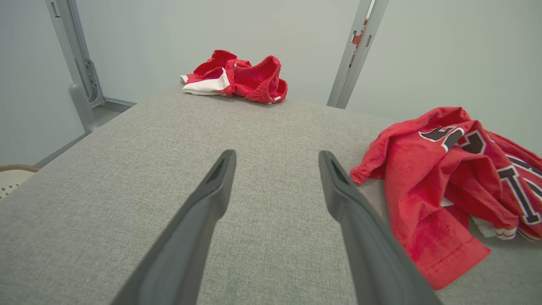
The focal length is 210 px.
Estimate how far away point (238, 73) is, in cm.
38.1
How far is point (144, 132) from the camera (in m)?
0.29
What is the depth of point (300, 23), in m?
0.64
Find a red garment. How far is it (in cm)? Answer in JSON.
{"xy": [439, 158], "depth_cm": 19.7}
